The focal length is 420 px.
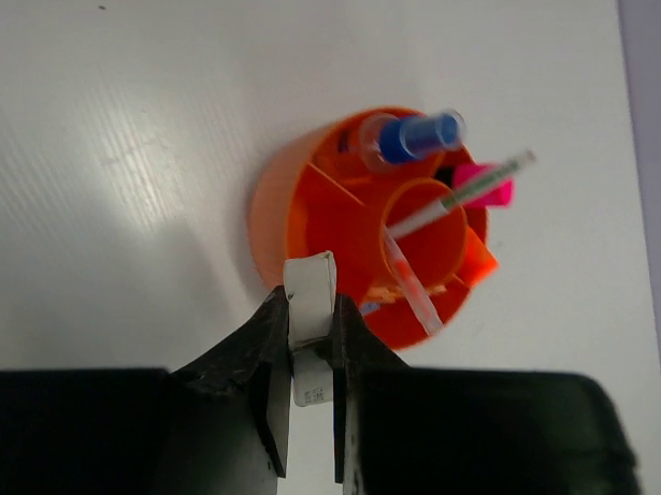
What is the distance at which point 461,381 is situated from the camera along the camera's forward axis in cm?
3.3

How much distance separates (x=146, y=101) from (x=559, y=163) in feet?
1.377

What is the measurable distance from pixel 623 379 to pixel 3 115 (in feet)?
2.366

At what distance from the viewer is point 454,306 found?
27.9 cm

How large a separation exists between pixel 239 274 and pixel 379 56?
0.210 m

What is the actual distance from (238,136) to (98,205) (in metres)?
0.102

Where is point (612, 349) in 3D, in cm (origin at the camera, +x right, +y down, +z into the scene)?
(37.3, 13.5, 54.9)

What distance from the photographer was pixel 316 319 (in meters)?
0.127

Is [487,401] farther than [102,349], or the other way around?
[102,349]

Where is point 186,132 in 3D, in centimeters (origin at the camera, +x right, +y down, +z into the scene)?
(-9.6, -7.7, 28.3)

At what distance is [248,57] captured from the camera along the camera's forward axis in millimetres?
298

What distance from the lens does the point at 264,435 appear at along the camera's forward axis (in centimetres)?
7.8

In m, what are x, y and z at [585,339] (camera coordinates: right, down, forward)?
(0.317, 0.115, 0.517)

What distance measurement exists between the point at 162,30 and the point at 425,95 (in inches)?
8.51

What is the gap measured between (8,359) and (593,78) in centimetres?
60.4

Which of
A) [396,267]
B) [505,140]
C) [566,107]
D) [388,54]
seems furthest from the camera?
[566,107]

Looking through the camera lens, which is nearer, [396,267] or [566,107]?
[396,267]

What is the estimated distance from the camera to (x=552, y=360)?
0.491 metres

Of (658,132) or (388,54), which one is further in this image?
(658,132)

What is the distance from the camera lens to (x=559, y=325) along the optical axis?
1.611 ft

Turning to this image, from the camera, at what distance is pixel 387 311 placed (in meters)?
0.300

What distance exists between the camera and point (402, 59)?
358 millimetres

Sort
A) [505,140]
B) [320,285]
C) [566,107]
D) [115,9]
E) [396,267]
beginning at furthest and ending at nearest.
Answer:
[566,107] → [505,140] → [115,9] → [396,267] → [320,285]
